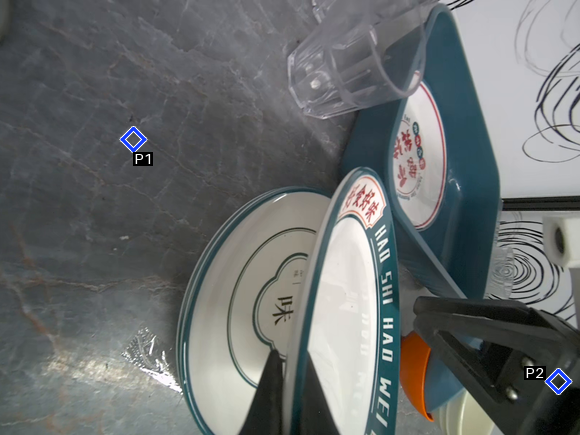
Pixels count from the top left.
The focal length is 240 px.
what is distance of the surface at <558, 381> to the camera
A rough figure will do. I'd estimate 14cm.
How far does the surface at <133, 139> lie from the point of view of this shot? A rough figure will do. About 15cm.
